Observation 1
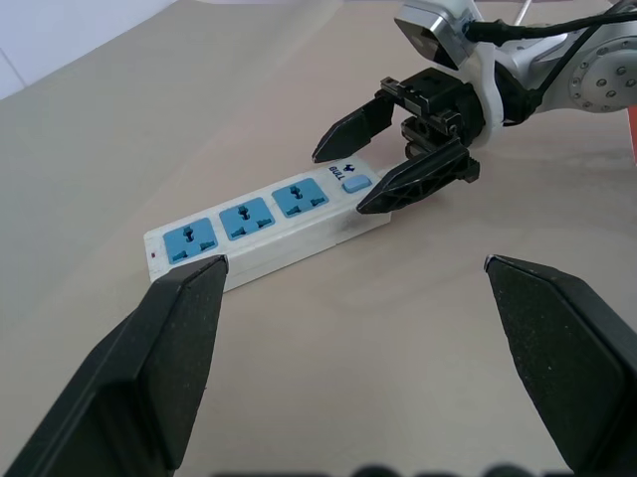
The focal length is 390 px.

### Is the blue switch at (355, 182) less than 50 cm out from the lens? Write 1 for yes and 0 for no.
1

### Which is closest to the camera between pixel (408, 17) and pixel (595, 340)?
pixel (595, 340)

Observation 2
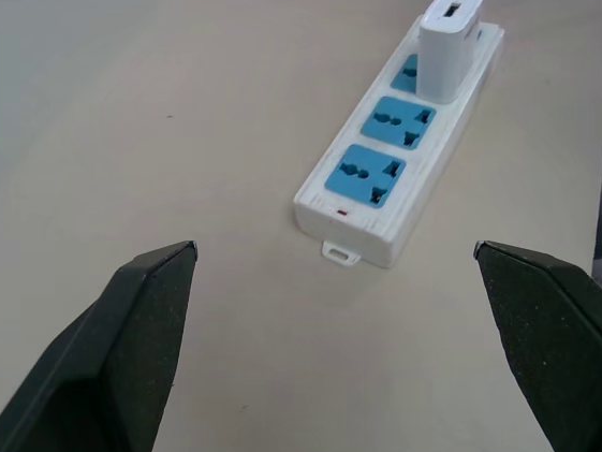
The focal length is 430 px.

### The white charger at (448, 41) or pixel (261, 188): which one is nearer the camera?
white charger at (448, 41)

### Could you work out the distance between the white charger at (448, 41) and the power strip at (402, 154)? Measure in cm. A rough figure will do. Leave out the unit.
6

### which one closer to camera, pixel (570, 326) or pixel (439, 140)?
pixel (570, 326)

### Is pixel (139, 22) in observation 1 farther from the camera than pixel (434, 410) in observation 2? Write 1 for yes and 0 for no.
1

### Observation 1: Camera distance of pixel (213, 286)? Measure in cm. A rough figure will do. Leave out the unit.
9

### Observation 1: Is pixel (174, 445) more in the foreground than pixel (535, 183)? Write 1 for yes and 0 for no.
1

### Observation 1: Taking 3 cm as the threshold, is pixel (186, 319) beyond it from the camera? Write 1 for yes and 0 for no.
1

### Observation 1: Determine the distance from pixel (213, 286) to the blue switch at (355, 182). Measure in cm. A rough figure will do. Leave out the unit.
21

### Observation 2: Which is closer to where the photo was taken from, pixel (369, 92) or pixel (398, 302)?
pixel (398, 302)

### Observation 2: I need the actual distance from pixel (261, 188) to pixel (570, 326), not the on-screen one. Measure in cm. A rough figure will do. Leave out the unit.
22

